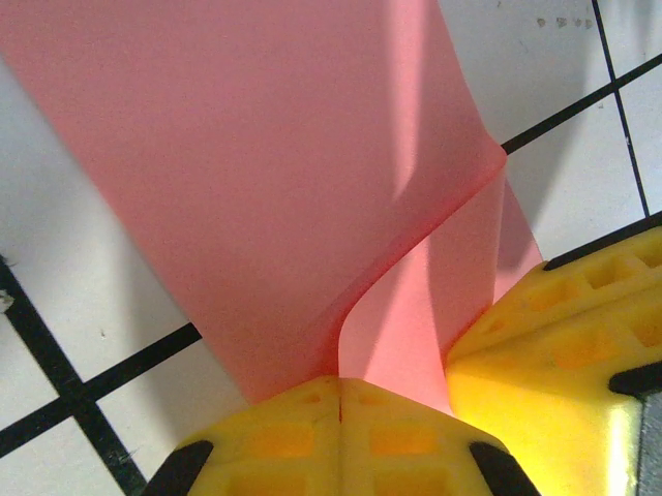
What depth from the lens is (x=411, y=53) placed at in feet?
0.352

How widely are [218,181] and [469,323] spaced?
0.074m

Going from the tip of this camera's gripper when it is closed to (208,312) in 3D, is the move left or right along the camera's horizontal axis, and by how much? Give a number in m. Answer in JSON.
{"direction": "left", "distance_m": 0.025}

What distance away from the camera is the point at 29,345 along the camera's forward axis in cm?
6.7

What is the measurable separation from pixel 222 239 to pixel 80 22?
0.045 metres

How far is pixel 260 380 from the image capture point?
0.284 ft

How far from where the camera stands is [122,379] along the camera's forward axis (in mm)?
74

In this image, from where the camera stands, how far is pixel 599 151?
15.2cm

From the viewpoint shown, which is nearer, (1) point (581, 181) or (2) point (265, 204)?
(2) point (265, 204)

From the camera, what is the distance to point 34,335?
0.221 feet

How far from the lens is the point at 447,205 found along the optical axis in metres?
0.114

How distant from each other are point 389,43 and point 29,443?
0.370ft

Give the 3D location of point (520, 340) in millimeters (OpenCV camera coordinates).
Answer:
(40, 19, 85)

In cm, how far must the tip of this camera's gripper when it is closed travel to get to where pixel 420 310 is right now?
3.0

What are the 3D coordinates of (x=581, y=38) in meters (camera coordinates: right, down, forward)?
(0.092, -0.077, 0.147)

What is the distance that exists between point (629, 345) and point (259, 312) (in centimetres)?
6.8

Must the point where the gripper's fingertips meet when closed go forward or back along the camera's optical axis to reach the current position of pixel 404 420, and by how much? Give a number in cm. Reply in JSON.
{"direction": "back", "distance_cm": 2.2}

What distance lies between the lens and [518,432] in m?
0.080

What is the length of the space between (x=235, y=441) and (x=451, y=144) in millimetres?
92

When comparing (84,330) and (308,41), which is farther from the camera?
(308,41)

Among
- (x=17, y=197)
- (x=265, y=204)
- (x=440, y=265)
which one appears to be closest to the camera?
(x=17, y=197)

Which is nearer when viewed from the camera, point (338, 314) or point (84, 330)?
point (84, 330)

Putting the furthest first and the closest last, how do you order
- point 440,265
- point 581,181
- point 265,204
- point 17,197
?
1. point 581,181
2. point 440,265
3. point 265,204
4. point 17,197

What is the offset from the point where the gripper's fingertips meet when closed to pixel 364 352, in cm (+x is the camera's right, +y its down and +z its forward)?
(0.7, -1.0, 0.3)

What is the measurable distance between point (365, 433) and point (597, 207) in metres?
0.134

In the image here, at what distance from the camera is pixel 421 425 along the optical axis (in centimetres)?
7.1

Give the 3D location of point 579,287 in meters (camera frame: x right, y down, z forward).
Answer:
(0.055, 0.008, 0.090)
